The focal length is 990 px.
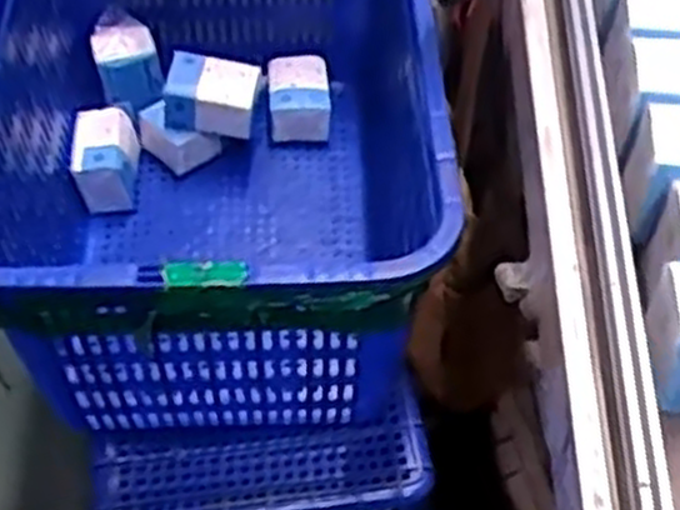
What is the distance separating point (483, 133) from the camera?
1.092m

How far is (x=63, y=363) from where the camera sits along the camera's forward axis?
1.039 m

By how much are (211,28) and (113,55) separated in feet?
0.509

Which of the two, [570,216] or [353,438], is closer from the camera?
[570,216]

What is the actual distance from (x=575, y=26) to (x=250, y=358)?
0.461m

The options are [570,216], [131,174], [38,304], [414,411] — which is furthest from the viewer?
[131,174]

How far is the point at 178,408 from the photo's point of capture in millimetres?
1144

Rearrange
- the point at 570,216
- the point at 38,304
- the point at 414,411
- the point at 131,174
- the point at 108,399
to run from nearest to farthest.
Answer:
the point at 570,216 < the point at 38,304 < the point at 108,399 < the point at 414,411 < the point at 131,174

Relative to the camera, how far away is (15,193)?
1134 mm

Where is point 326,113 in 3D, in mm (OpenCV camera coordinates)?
(-19, -204, 1470)

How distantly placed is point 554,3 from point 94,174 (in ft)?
2.240

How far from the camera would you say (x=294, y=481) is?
45.83 inches

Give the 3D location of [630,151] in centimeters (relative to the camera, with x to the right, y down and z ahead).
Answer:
(21.4, -7.5, 73.6)

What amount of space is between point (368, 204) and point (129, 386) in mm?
474

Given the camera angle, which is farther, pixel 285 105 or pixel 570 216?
pixel 285 105

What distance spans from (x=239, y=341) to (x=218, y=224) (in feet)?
1.325

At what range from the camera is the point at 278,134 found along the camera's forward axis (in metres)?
1.478

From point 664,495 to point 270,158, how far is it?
3.183ft

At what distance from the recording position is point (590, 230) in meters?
0.738

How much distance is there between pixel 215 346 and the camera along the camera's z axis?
101.1cm

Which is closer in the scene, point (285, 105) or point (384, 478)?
point (384, 478)

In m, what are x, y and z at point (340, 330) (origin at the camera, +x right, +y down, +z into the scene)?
(0.001, 0.076, 0.988)

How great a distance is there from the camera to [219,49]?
4.948ft
